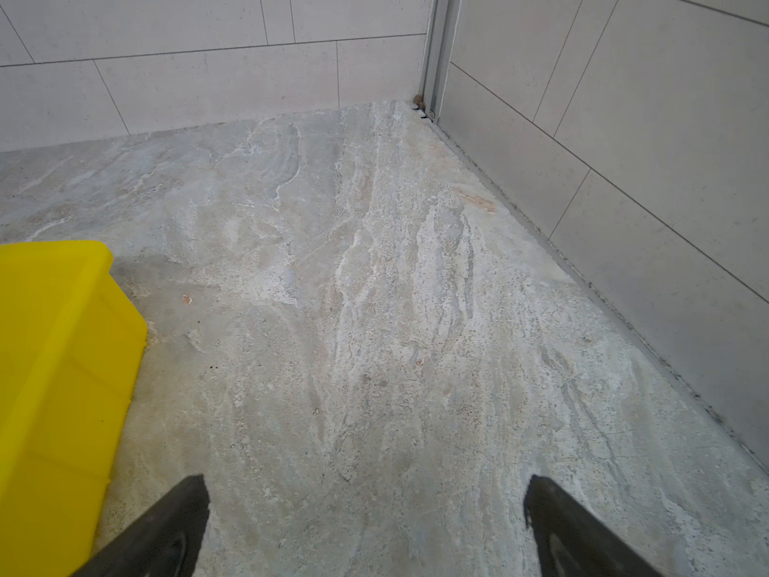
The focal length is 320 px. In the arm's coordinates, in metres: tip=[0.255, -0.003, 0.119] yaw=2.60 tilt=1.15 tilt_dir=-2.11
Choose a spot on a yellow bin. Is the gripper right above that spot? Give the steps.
Yellow bin: pixel (8, 494)
Where the gripper would land: (365, 534)
Gap right in the picture: about -0.150 m
Gap up in the picture: about 0.009 m
Picture right, in the arm's axes = (cos(yaw), sin(yaw)) = (cos(2.60), sin(2.60)) = (-0.857, 0.516)
Picture up, in the arm's axes = (-sin(yaw), cos(yaw)) = (-0.516, -0.857)
Move = gap right * picture right + gap up * picture up = -0.150 * (-0.857, 0.516) + 0.009 * (-0.516, -0.857) = (0.124, -0.085) m
Target = tip + move = (0.255, -0.003) + (0.124, -0.085) = (0.379, -0.088) m
Length of the move = sqrt(0.124^2 + (-0.085)^2) = 0.150 m
Lined up (within 0.02 m)? 0.150 >= 0.02, so no
